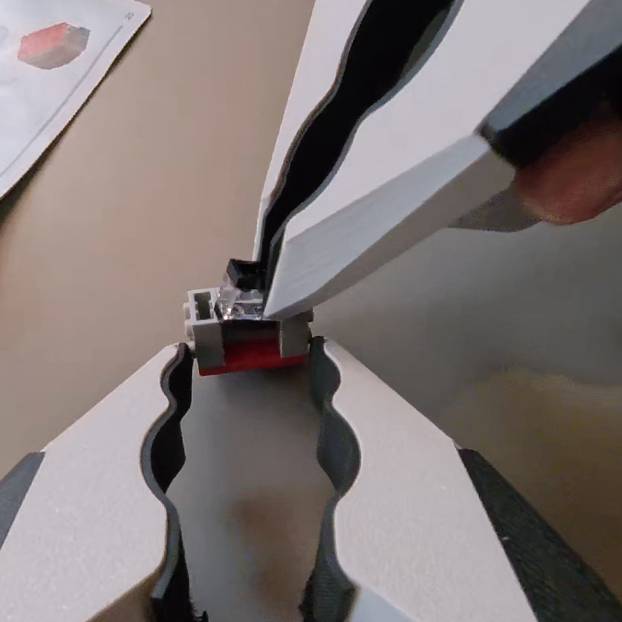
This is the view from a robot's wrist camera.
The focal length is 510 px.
Is pixel (367, 237) in front of pixel (594, 374), as seen from the camera? Answer in JSON.
=> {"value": true}
Please tell me the depth of pixel (308, 154) as seen from the camera. Use cm. Answer in JSON.
=> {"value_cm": 12.7}
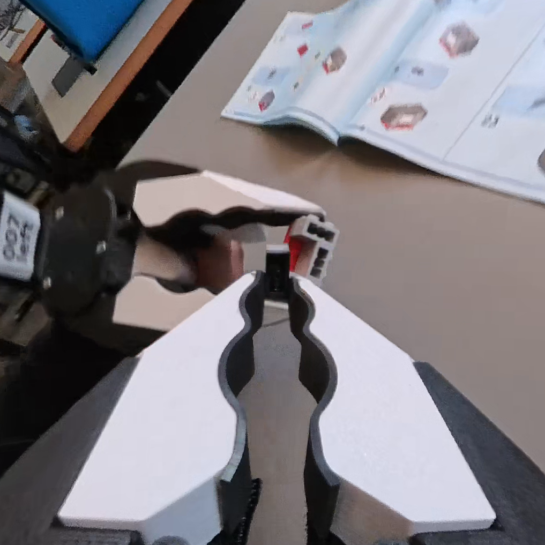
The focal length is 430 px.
Is pixel (116, 314) in front of the open instruction booklet seen at (502, 94), as seen from the camera? Answer in JSON.
=> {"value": true}
Please tell me the depth of pixel (256, 87) as seen from the camera. Use cm. Answer in JSON.
=> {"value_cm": 45.6}
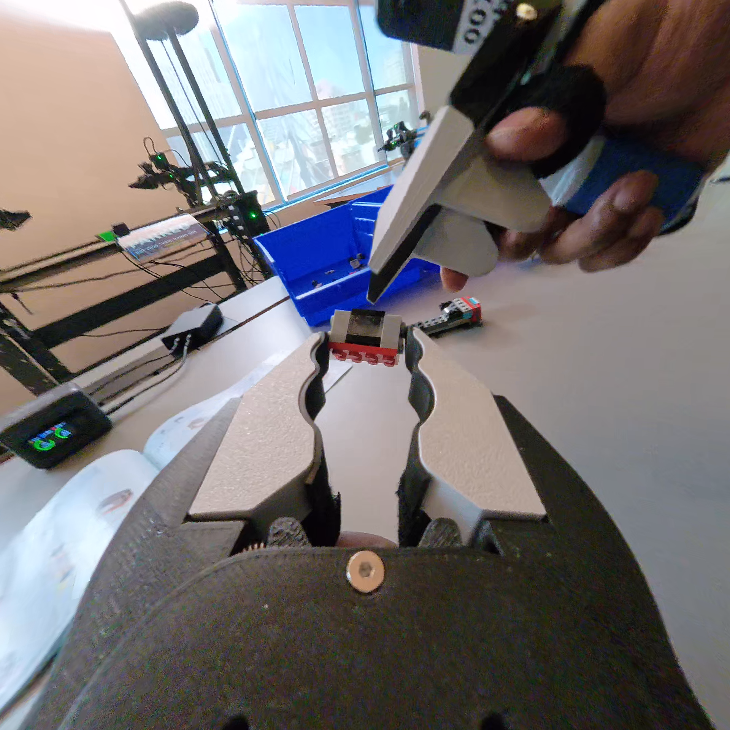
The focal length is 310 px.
Is the blue bin seen at (316, 253) in front of pixel (259, 493), as seen from the camera? Answer in JSON.
=> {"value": false}
Please tell me the depth of pixel (675, 619) as seen from the camera. Use cm. Answer in JSON.
=> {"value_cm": 12.8}
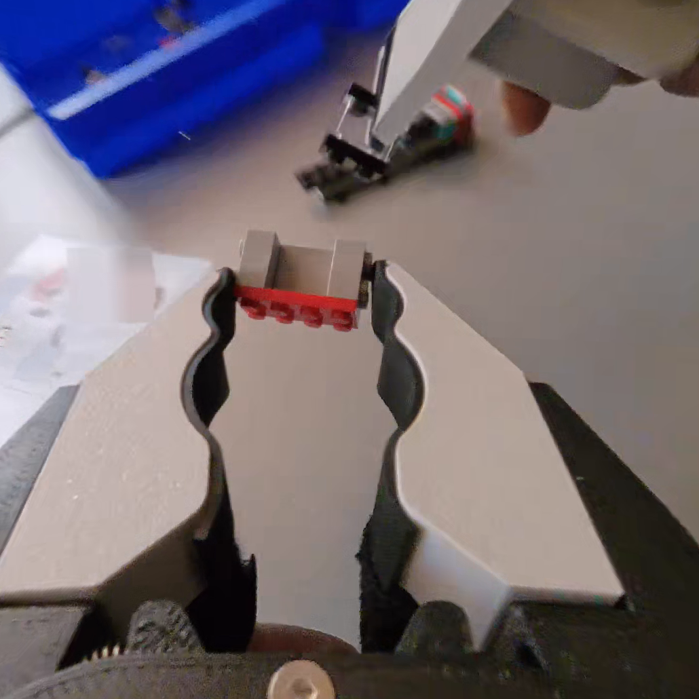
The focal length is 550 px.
Is the grey table seen at (636, 347) in front of pixel (281, 7), as seen from the camera? Answer in JSON.
=> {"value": true}
Please tell me the depth of the long dark lego build seen at (382, 153) as seen from the camera. Use cm. Answer in JSON.
=> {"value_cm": 13.0}
